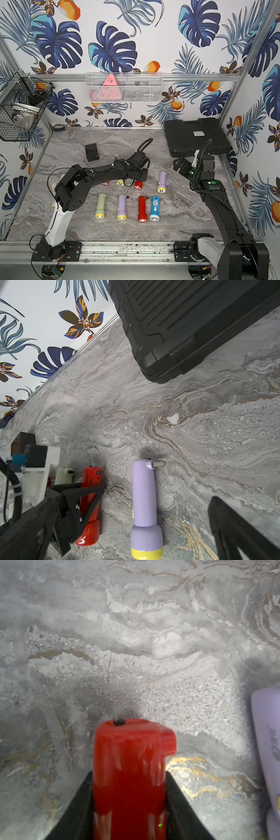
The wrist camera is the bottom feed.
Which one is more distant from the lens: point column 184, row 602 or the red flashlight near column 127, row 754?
point column 184, row 602
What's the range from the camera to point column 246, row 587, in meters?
around 0.125m
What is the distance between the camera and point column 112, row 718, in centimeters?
around 10.4cm
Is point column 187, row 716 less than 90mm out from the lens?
no
